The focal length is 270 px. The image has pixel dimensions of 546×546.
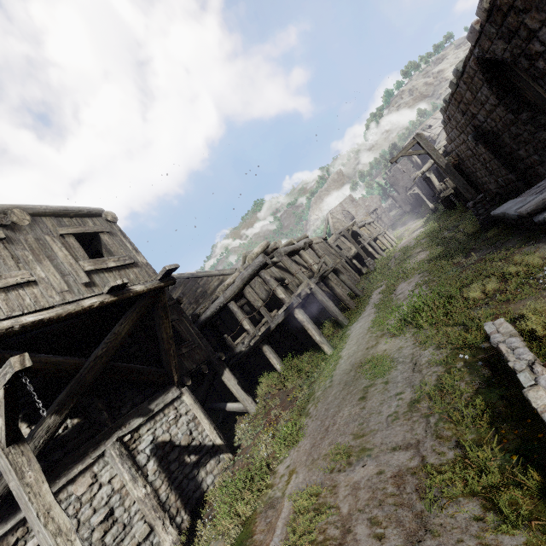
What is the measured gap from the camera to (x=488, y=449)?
9.96 feet

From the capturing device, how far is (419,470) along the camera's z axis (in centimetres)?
347

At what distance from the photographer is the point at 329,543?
11.5ft

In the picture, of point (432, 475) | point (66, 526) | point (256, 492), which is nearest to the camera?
point (432, 475)

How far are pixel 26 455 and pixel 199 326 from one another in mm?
9821

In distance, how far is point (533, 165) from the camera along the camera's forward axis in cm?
1012

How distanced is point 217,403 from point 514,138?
50.3 feet

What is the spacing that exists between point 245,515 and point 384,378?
4004mm

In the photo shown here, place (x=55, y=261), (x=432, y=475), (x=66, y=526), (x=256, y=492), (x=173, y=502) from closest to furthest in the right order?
(x=432, y=475) < (x=66, y=526) < (x=256, y=492) < (x=55, y=261) < (x=173, y=502)

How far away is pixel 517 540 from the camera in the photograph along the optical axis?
7.73 ft

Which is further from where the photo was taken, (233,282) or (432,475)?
(233,282)

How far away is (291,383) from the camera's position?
1038 cm

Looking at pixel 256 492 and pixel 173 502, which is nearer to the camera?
pixel 256 492

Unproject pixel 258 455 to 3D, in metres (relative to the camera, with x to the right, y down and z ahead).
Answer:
(-0.37, 4.75, 7.12)

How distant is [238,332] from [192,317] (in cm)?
291

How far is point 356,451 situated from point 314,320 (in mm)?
11007

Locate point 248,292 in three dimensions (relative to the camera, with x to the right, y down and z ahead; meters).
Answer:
(-1.32, 1.04, 14.78)

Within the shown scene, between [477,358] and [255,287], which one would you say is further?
[255,287]

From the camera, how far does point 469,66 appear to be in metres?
9.02

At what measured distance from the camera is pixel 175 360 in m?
8.56

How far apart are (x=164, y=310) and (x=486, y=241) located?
10804 millimetres

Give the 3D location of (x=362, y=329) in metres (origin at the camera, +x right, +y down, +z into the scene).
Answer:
(3.17, 2.02, 9.70)

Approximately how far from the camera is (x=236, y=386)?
35.2 feet
